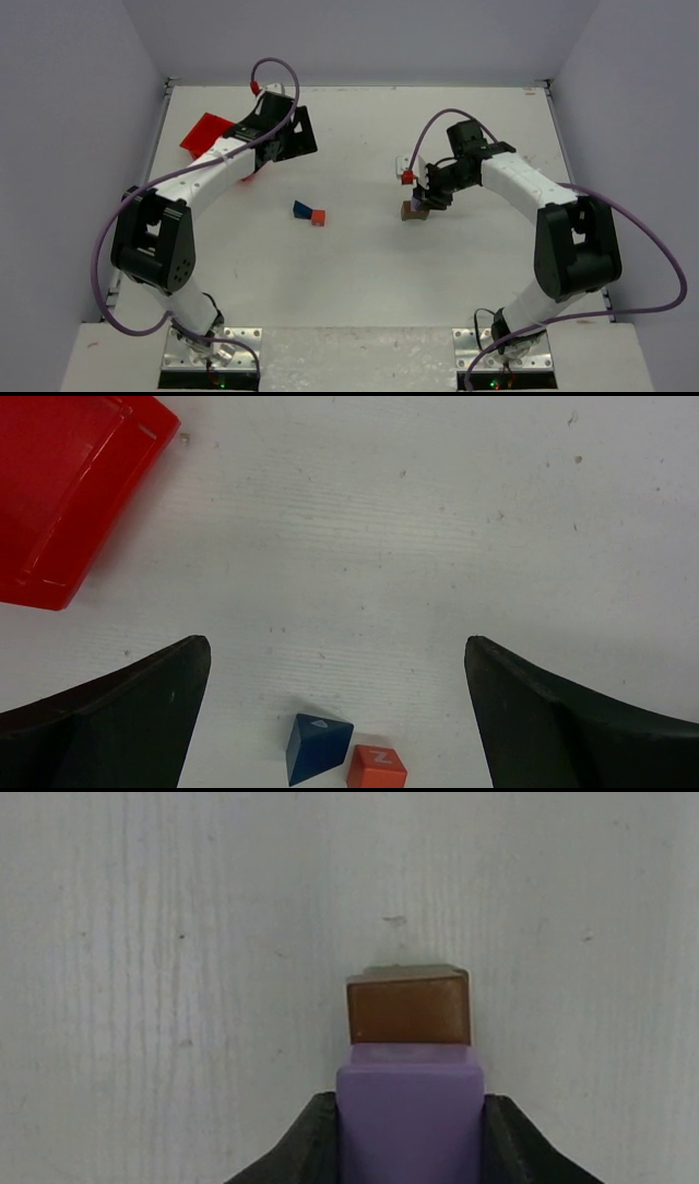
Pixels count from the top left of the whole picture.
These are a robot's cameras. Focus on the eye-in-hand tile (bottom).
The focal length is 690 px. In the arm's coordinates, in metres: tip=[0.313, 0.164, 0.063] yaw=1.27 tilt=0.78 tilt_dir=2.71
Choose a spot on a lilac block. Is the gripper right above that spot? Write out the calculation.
Lilac block: pixel (410, 1133)
Spot straight below the gripper: (416, 1094)
Gap right in the image: about -0.004 m
Gap up in the image: about -0.005 m
Image right, in the arm's axes = (cos(yaw), sin(yaw)) = (cos(1.27), sin(1.27)) = (0.296, 0.955)
Image up, in the arm's axes = (-sin(yaw), cos(yaw)) = (-0.955, 0.296)
Move = gap right * image right + gap up * image up = -0.004 * (0.296, 0.955) + (-0.005) * (-0.955, 0.296) = (0.004, -0.005) m
Goal = tip + move = (0.313, 0.164) + (0.004, -0.005) = (0.317, 0.159) m
Length of the move = sqrt(0.004^2 + (-0.005)^2) = 0.006 m
Lined up (within 0.02 m)? 0.006 < 0.02, so yes
